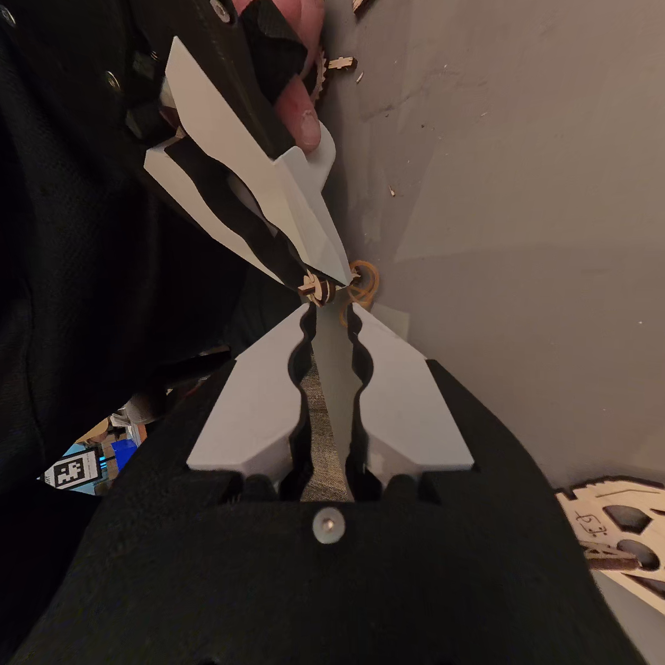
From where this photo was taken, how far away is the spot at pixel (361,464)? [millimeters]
Around 180 mm.
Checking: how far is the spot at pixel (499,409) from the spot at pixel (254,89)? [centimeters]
Around 15.0 cm.
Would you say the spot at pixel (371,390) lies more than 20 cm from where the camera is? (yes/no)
No.
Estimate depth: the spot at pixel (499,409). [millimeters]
Around 120 mm.
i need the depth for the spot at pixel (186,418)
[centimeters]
Around 7.3 cm.
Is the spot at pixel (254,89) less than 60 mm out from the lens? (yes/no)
No.
